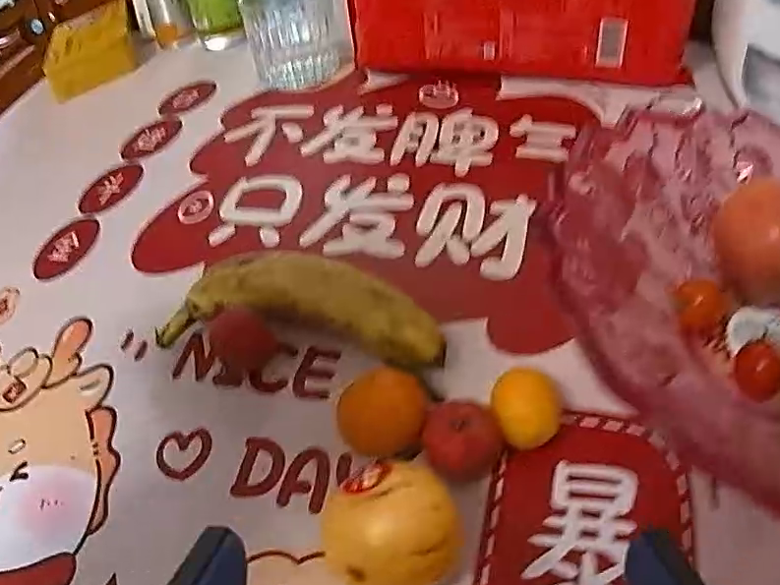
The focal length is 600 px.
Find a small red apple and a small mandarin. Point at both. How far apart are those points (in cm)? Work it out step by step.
Small red apple: pixel (463, 438), depth: about 24.7 cm
Small mandarin: pixel (527, 408), depth: about 25.5 cm
Difference across the image: about 3.0 cm
Depth difference = 25.5 - 24.7 = 0.8 cm
Straight-line distance = sqrt(difference across the image^2 + depth difference^2) = sqrt(3.0^2 + 0.8^2) = 3.1 cm
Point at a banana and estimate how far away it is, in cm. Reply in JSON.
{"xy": [316, 305], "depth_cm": 29.2}
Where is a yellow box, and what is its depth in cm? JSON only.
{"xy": [91, 52], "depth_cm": 50.4}
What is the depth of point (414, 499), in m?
0.205
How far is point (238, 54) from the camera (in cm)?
53.6
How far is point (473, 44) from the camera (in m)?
0.437
